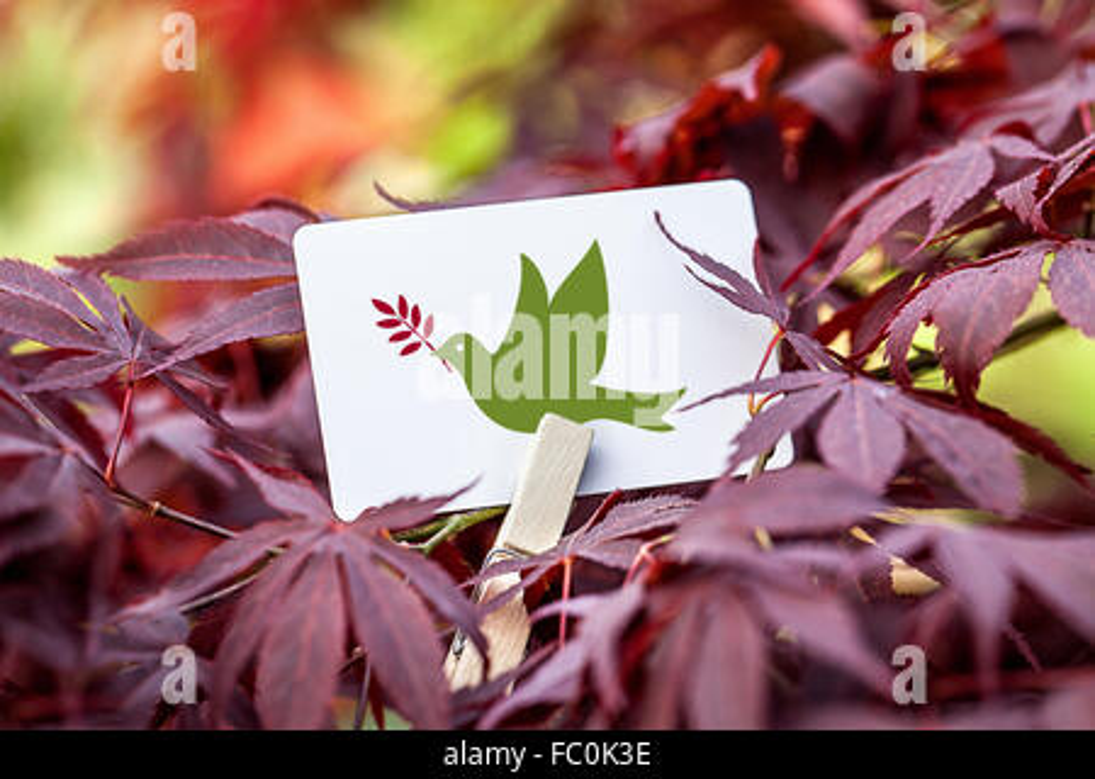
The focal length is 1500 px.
**How far from the wooden clothespin at [521, 541] is the white card at [500, 366]? Roughly is fine.**
Around 0.03m.

**How far back from the lens is the wooden clothespin? Roughly is fine.**
Maybe 0.28m.

**From the camera's point of view, is the point at [495, 237] more than 0.4m away? Yes or no?**
no

**Between the point at [305, 261] and the point at [495, 266], what's the distance? Roughly is fine.**
Around 0.04m, point to point.

